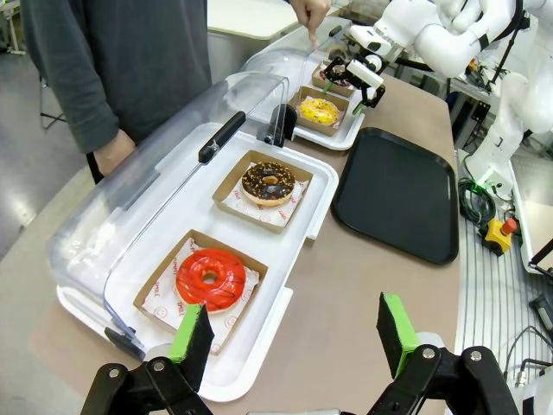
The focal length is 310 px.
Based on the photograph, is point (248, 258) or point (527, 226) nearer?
point (248, 258)

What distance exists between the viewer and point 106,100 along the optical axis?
0.50 m

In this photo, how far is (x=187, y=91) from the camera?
24.90 inches

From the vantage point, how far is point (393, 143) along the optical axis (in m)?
0.73

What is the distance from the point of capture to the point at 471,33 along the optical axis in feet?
1.64

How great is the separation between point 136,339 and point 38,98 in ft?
9.25

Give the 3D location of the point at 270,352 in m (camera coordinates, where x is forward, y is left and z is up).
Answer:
(0.389, 0.007, -0.186)

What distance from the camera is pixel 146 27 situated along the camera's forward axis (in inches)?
18.06

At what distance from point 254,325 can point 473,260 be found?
64.2 cm

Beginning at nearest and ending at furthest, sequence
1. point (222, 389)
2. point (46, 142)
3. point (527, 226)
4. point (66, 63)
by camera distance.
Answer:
point (222, 389)
point (66, 63)
point (527, 226)
point (46, 142)

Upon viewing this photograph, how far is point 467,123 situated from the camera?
173.7 centimetres

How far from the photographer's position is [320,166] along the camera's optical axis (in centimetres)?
60.0

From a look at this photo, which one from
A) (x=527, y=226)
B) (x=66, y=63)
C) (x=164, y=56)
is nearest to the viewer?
(x=66, y=63)

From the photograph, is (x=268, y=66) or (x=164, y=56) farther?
(x=268, y=66)

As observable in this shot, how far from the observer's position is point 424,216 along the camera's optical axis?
1.933 ft

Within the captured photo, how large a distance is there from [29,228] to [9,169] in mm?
605

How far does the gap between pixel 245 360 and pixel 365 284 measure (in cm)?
22.3

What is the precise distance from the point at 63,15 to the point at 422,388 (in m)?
0.56

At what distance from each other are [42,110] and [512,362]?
3058mm

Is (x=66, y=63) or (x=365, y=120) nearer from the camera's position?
(x=66, y=63)

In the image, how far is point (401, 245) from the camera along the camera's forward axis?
533mm

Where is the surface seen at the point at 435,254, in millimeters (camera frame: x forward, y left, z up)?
(531, -296, -79)

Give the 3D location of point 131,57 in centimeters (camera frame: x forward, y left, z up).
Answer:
(47.8, 26.2, 28.0)
